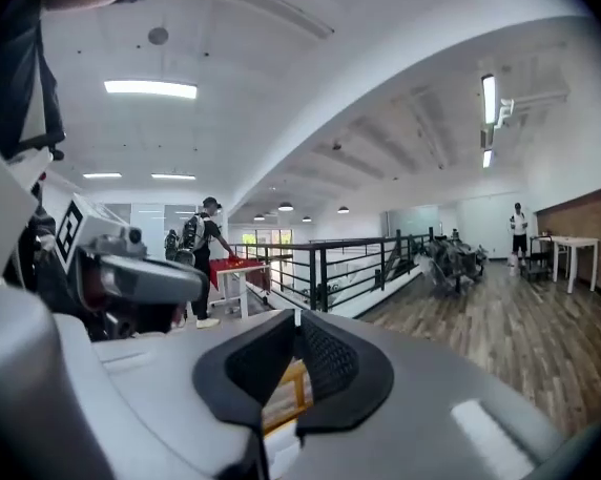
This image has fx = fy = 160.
Which sits in front relative to the camera, the spot at <265, 103> or the spot at <229, 265>? spot at <229, 265>
How much deeper does the spot at <208, 169> sit in the image than the spot at <202, 226>, in meters? Digits only. 2.93
Compute the depth of the person at pixel <205, 252> in camera coordinates. Use meters. Digits only. 1.89
How far into the scene is the spot at <177, 113>, counting from the camera, in meters? Digits only. 2.20
Of the spot at <360, 306> and the spot at <318, 105>, which is a longer way from the camera? spot at <360, 306>
